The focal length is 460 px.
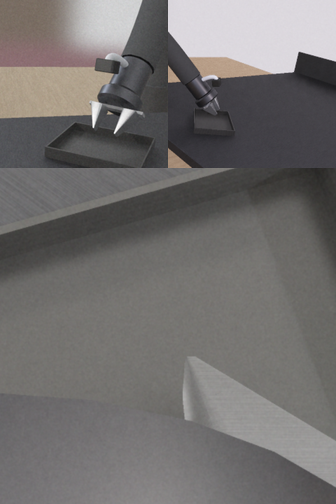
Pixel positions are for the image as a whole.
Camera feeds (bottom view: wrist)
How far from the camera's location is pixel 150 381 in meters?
0.144

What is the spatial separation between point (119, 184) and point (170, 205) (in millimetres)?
23

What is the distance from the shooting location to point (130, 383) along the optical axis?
0.143 metres

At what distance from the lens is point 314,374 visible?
0.476 ft

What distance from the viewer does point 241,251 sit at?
15.4 centimetres

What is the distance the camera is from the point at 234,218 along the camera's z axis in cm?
15.6

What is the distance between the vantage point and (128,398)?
0.142 metres

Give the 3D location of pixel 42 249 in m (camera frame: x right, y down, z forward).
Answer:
(-0.042, -0.029, 0.153)

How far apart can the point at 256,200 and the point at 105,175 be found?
53 millimetres

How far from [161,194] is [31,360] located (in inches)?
2.61

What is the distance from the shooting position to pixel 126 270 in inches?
5.96

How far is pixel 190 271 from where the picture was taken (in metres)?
0.152

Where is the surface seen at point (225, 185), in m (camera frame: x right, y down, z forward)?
(0.018, -0.049, 0.151)

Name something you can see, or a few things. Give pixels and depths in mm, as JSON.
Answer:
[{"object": "tray", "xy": [168, 291], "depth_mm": 150}]
